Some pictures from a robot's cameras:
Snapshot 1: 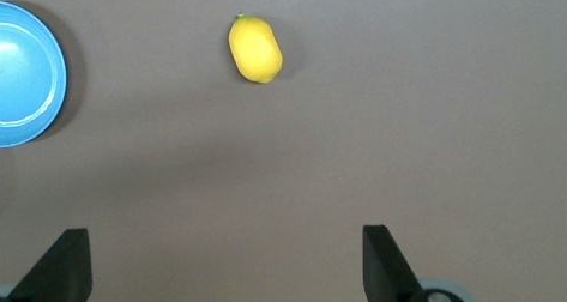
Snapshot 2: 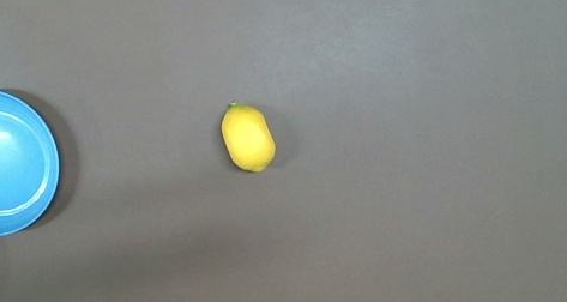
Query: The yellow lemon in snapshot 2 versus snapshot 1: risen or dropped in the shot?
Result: dropped
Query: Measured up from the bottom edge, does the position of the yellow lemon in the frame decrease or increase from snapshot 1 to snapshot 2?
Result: decrease
